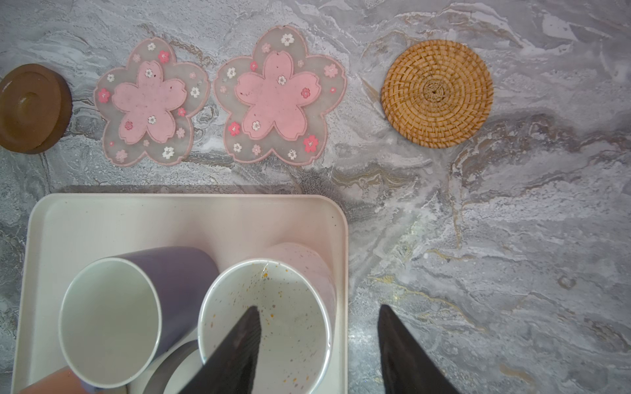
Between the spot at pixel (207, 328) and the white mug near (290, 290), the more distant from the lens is the white mug near (290, 290).
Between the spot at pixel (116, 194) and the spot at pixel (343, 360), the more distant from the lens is the spot at pixel (116, 194).
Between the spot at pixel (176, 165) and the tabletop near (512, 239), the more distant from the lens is the spot at pixel (176, 165).
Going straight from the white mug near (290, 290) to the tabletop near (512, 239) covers 0.222 metres.
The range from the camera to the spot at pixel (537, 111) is 0.220 metres.
